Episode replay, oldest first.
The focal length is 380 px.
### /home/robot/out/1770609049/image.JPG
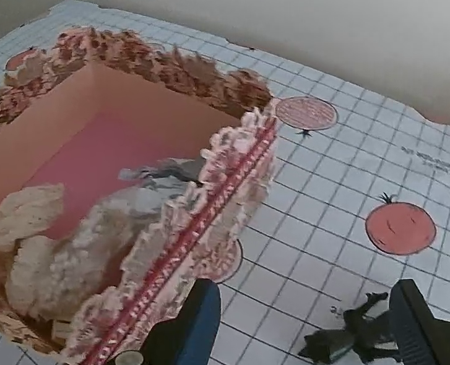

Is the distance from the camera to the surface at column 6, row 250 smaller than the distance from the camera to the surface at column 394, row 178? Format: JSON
{"answer": true}
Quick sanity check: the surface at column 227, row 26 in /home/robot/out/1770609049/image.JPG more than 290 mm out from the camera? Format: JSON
{"answer": true}
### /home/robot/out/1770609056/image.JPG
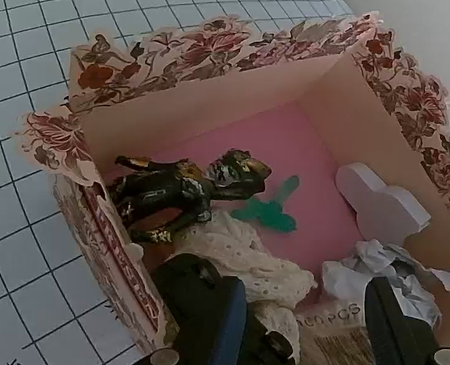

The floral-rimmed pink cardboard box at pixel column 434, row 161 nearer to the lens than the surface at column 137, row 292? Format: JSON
{"answer": false}
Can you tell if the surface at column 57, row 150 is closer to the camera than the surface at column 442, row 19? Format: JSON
{"answer": true}
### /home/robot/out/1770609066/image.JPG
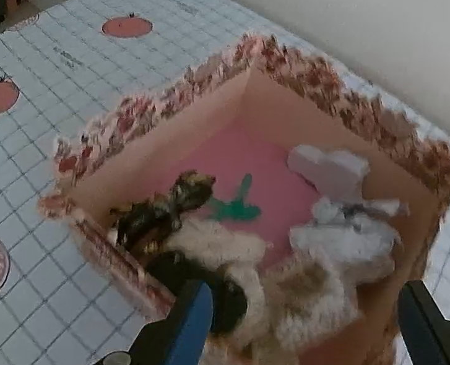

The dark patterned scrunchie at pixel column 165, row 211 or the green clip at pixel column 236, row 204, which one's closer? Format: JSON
{"answer": "dark patterned scrunchie"}
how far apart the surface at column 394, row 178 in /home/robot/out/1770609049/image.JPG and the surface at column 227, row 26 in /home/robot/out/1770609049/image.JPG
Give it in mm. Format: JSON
{"answer_mm": 386}
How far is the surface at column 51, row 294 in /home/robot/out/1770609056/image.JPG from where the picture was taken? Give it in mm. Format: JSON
{"answer_mm": 192}
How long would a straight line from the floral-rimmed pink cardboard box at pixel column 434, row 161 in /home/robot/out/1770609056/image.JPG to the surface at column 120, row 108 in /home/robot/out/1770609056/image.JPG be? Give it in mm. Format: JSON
{"answer_mm": 221}
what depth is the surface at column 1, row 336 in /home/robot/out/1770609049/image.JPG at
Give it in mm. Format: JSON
{"answer_mm": 268}
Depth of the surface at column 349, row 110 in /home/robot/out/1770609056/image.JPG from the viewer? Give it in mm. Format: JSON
{"answer_mm": 289}
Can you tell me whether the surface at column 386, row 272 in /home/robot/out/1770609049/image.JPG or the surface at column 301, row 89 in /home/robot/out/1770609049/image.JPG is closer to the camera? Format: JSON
{"answer": "surface at column 386, row 272 in /home/robot/out/1770609049/image.JPG"}
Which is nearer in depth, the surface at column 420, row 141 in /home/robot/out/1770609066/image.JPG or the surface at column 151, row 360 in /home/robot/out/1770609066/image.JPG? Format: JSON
{"answer": "surface at column 151, row 360 in /home/robot/out/1770609066/image.JPG"}
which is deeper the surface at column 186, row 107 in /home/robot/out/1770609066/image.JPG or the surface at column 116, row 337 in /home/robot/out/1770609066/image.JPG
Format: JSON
{"answer": "surface at column 186, row 107 in /home/robot/out/1770609066/image.JPG"}
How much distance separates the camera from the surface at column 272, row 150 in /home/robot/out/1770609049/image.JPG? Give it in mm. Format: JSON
{"answer_mm": 308}
